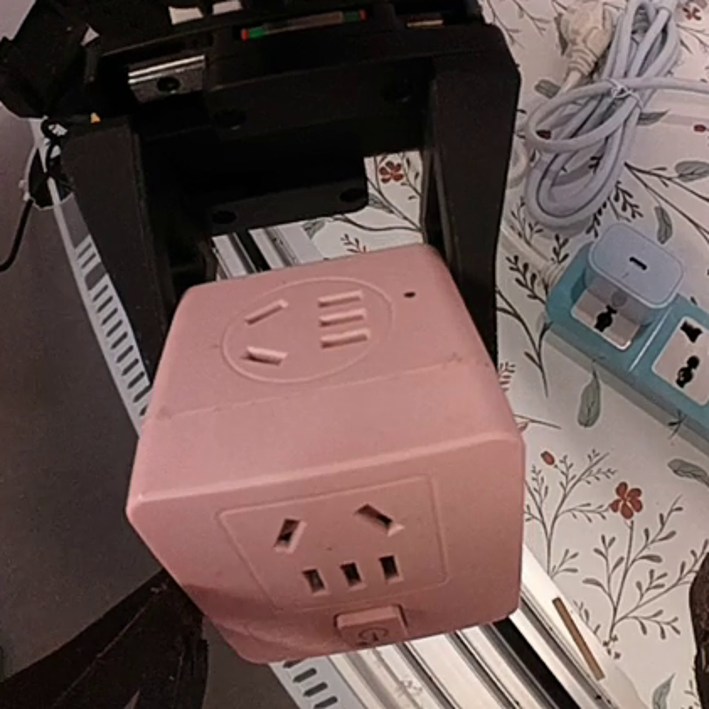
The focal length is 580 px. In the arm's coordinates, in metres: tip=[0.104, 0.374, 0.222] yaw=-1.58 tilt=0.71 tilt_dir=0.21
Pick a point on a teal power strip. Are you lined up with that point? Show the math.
Teal power strip: pixel (686, 362)
Spot straight below the gripper: (447, 597)
Error right in the picture ≈ 0.087 m
Error up in the picture ≈ 0.063 m
Picture right, in the arm's axes = (cos(yaw), sin(yaw)) = (cos(-1.58), sin(-1.58)) = (-0.009, -1.000)
Picture up, in the arm's axes = (-sin(yaw), cos(yaw)) = (1.000, -0.009)
Move = error right × picture right + error up × picture up = 0.087 × (-0.009, -1.000) + 0.063 × (1.000, -0.009) = (0.062, -0.088) m
Target = tip + move = (0.104, 0.374) + (0.062, -0.088) = (0.166, 0.286) m
Length of the move = √(0.062² + (-0.088)²) = 0.108 m
Lined up (within 0.02 m)? 0.108 ≥ 0.02, so no
